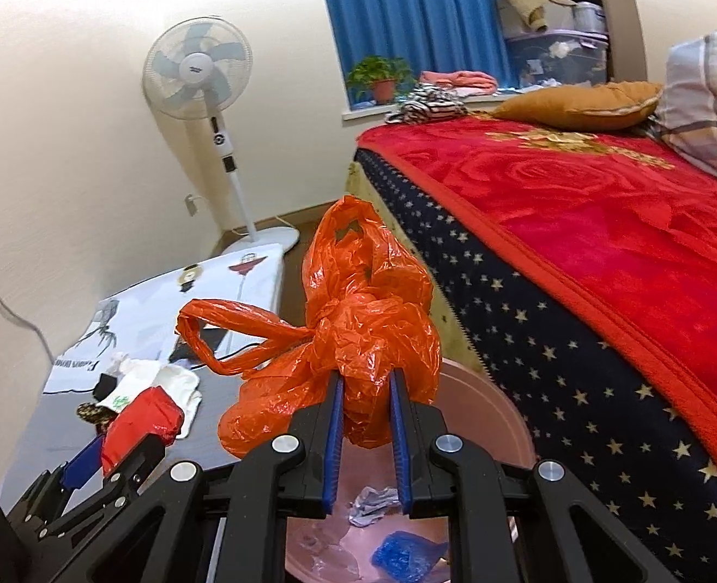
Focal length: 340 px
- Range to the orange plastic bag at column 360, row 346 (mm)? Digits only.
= 121
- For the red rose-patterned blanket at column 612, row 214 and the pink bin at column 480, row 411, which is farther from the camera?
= pink bin
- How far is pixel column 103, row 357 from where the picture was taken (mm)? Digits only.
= 470
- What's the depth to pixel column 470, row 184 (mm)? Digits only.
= 376
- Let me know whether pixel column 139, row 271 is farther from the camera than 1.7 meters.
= No.
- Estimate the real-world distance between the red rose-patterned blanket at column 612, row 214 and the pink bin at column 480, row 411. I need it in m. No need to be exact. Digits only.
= 0.23
